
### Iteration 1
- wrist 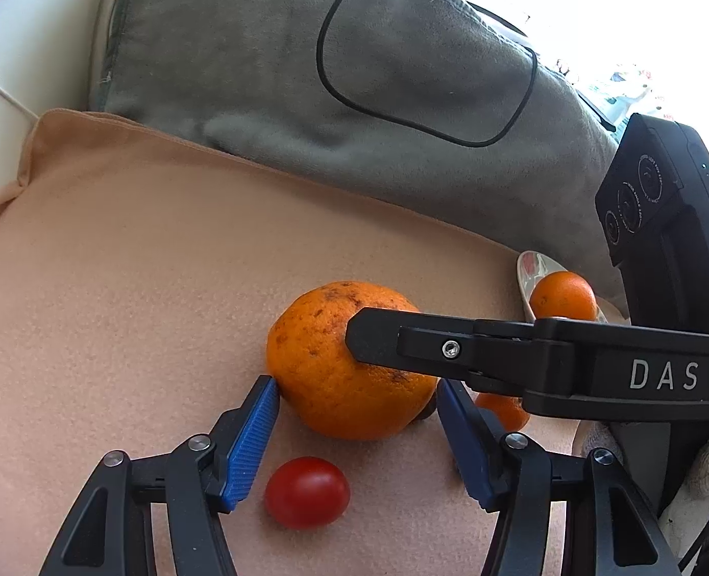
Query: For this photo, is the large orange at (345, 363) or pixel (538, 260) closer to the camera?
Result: large orange at (345, 363)
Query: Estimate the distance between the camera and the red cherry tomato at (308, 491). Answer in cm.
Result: 9.4
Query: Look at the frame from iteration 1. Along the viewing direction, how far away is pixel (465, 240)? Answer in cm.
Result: 28.3
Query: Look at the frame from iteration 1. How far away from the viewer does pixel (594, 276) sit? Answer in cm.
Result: 34.8

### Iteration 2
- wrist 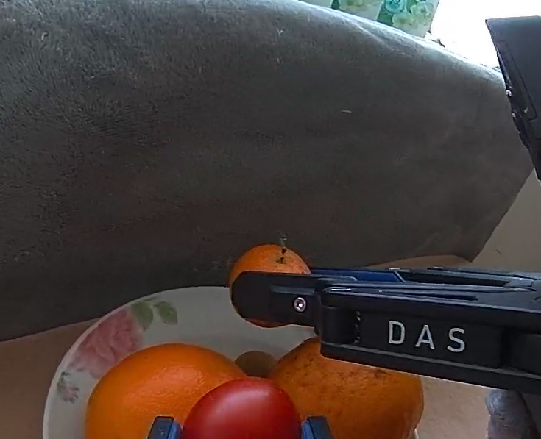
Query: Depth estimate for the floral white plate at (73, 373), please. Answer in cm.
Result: 18.4
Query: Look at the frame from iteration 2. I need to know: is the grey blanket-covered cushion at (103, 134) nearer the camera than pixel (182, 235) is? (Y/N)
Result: Y.
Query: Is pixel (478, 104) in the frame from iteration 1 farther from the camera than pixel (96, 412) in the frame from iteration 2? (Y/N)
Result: Y.
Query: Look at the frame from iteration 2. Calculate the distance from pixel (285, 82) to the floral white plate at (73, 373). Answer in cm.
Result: 16.8
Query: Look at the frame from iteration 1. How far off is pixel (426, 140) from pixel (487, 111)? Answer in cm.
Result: 5.5
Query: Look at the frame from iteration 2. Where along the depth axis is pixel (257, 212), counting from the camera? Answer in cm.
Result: 25.1
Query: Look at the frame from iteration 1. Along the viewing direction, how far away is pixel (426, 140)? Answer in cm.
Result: 21.5
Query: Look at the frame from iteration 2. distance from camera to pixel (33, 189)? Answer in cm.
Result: 16.1
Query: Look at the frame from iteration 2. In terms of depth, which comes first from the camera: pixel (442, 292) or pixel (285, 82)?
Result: pixel (442, 292)
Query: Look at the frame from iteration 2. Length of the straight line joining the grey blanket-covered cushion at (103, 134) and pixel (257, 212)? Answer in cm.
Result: 10.5
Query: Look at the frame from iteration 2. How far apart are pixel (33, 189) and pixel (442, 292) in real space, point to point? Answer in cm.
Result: 14.9
